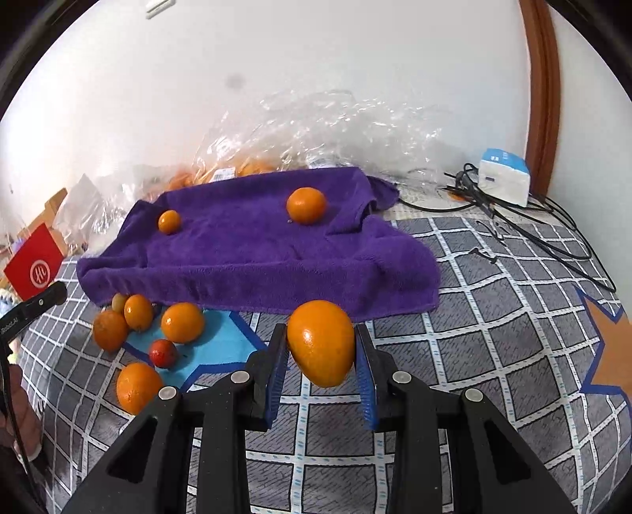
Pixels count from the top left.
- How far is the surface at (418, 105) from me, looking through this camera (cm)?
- 35.4 centimetres
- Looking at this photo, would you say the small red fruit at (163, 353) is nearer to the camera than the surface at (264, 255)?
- yep
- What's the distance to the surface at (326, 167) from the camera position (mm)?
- 334 millimetres
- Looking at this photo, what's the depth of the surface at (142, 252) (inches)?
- 10.1 inches
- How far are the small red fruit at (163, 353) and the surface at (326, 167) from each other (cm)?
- 30.9 centimetres
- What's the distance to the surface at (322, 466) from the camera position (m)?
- 0.096 metres
